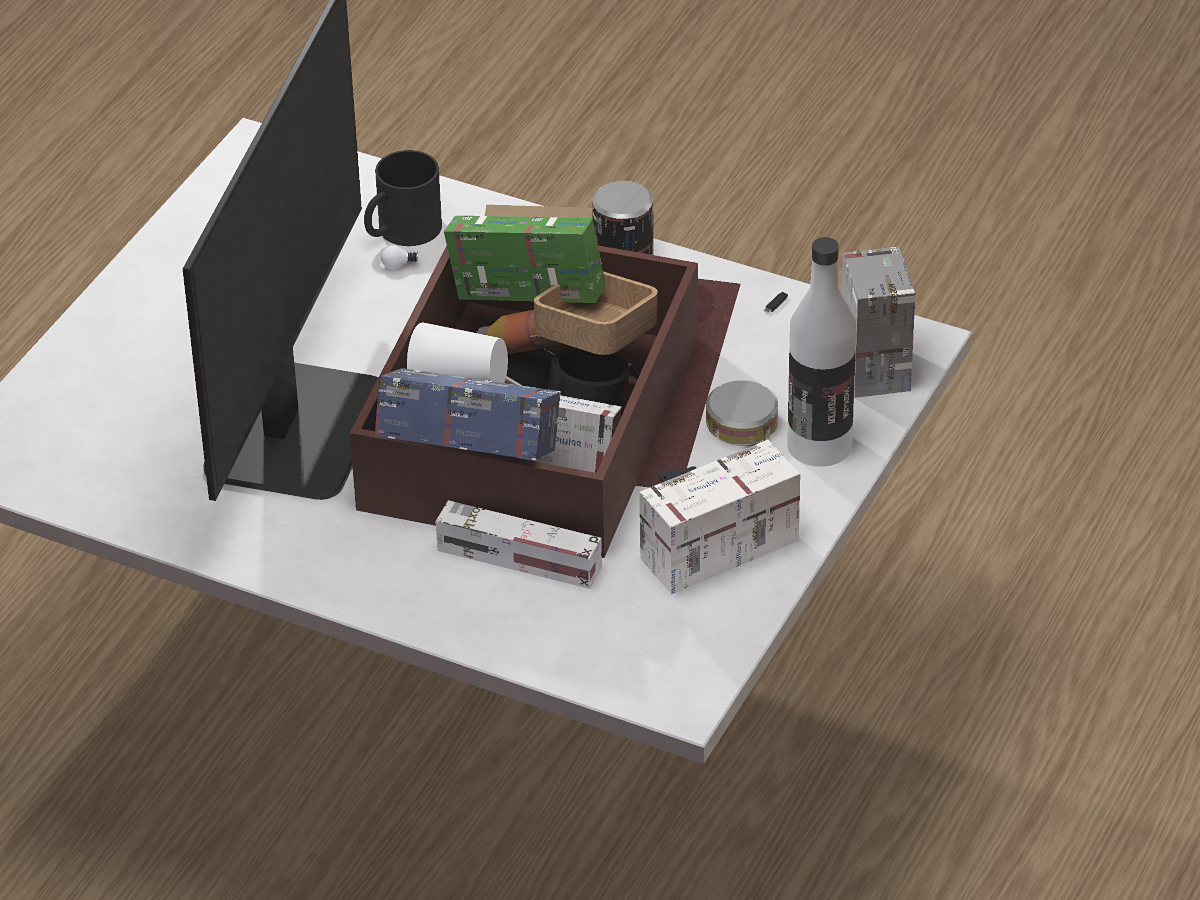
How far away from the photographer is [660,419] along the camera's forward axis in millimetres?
4570

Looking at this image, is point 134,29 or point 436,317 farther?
point 134,29

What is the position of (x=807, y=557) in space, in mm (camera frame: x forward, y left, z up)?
(4407, -236, -122)

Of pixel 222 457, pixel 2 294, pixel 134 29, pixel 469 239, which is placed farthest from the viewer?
pixel 134 29

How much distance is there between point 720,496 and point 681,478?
5.3 centimetres

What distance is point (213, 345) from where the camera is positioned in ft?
13.789

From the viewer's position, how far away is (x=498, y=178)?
19.572ft

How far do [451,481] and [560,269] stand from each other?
320 millimetres

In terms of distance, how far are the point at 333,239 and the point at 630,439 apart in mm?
452

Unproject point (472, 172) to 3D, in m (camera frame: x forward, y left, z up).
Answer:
(5.978, 0.197, 0.429)

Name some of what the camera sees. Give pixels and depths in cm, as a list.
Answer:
- box [467, 413]: 435.7 cm
- mug [406, 199]: 479.0 cm

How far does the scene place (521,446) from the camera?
4.343 meters

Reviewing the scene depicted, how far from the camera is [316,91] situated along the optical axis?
14.515 ft

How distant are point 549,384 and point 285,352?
1.057 feet

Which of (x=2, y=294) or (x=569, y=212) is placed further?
(x=2, y=294)

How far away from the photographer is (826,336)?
4.394 meters

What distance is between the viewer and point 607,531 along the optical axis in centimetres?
440.2

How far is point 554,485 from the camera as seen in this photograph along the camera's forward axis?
14.299 ft
